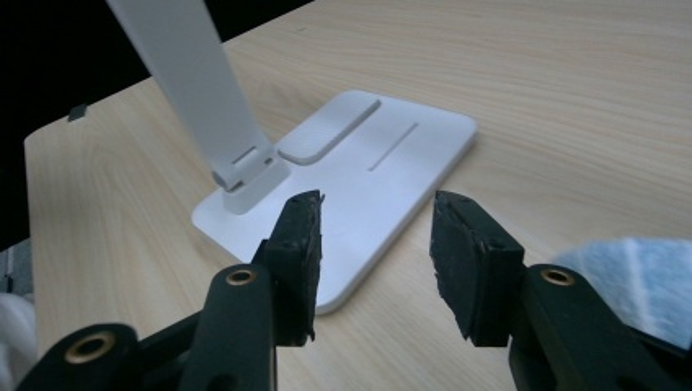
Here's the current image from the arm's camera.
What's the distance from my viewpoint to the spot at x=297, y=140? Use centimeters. about 26.0 centimeters
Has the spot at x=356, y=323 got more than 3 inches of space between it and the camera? yes
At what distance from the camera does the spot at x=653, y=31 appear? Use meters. about 0.297 meters
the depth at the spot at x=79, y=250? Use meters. about 0.255 meters
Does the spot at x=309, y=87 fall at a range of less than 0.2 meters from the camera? no
